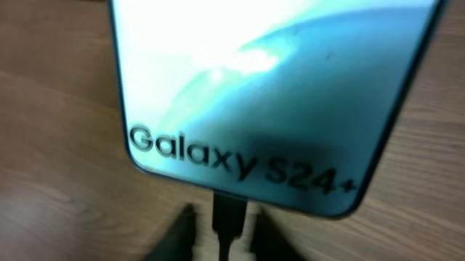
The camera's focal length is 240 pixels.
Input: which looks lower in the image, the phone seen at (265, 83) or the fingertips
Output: The fingertips
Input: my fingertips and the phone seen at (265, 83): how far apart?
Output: About 6.1 centimeters
